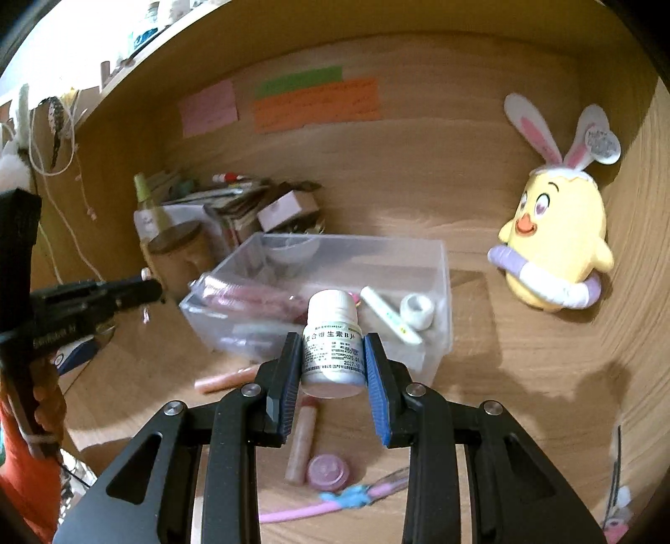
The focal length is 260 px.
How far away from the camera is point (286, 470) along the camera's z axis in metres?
0.156

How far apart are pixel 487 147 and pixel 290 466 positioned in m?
0.428

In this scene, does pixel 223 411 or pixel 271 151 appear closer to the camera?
pixel 223 411

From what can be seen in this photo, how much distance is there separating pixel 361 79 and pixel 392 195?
184 mm

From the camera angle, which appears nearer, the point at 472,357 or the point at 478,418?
the point at 478,418

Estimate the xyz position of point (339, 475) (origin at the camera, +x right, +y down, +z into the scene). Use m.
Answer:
(0.007, 0.143, 0.147)

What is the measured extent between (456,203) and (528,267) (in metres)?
0.170

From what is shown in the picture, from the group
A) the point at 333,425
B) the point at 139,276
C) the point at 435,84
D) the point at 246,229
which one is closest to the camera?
the point at 139,276

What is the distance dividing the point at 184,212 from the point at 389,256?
0.305m

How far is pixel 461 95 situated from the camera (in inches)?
9.82

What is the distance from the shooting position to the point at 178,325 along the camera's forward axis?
0.331 metres

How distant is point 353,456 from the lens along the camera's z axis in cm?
17.1

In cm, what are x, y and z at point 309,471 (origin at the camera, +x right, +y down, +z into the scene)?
(-1.5, 14.3, 15.2)

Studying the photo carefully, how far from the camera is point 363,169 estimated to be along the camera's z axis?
36.3 centimetres

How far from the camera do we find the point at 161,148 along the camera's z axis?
0.433m

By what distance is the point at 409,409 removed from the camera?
71mm

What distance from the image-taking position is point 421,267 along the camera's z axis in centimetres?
30.1

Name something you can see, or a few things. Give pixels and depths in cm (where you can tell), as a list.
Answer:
- wooden desk [523, 376]: 19.1 cm
- pink tube [302, 443]: 17.4 cm
- clear plastic storage bin [439, 293]
- round pink compact [328, 473]: 15.0 cm
- printed label [333, 343]: 10.7 cm
